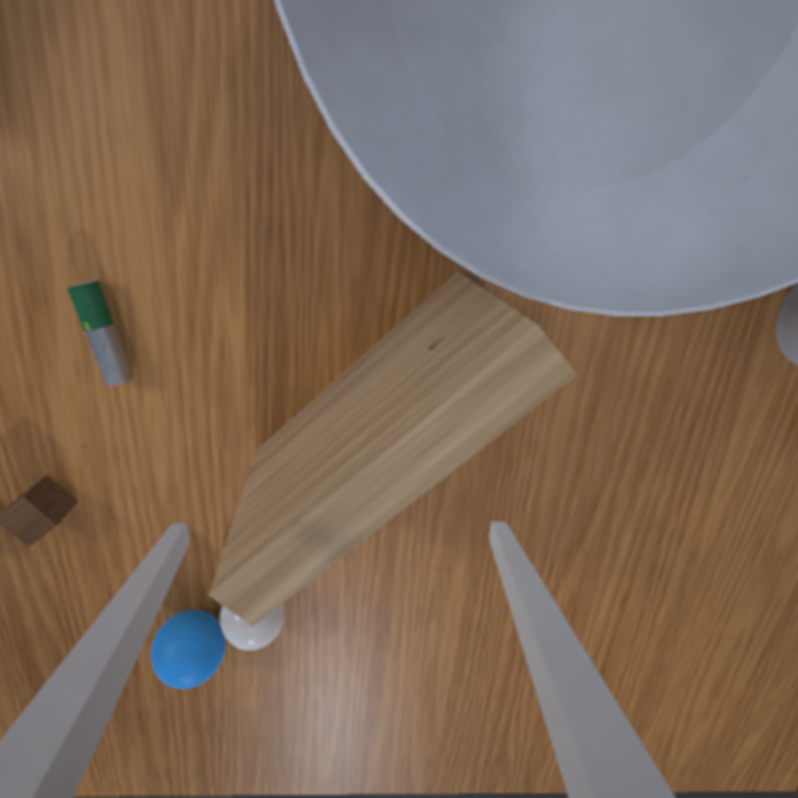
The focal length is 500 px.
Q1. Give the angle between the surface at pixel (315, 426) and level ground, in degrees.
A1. 90

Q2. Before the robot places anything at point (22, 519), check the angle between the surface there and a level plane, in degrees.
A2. 0

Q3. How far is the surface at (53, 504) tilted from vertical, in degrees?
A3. 0

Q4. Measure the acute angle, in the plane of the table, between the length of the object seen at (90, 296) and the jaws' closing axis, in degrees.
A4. 81

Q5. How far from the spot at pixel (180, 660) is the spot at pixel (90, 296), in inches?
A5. 8.0

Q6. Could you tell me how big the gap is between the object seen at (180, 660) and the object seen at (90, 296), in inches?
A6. 5.8

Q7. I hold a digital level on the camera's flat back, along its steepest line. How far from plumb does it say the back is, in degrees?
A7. 67

